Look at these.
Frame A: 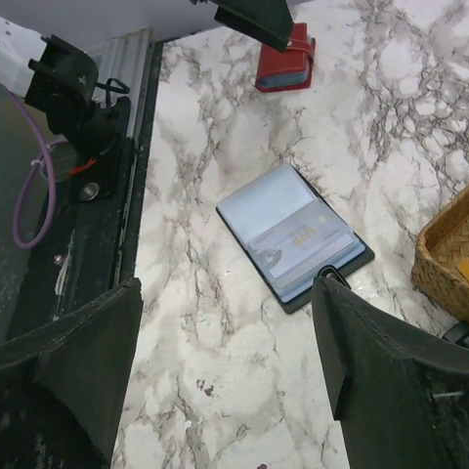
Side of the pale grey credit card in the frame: right.
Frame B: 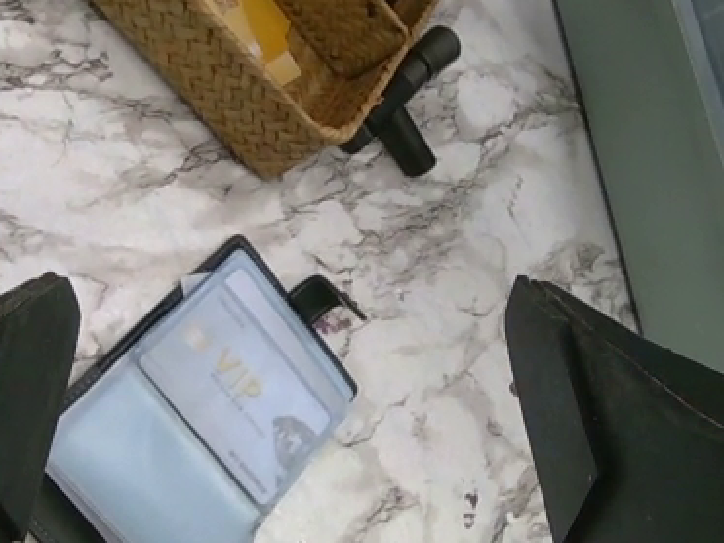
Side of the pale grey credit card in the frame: left.
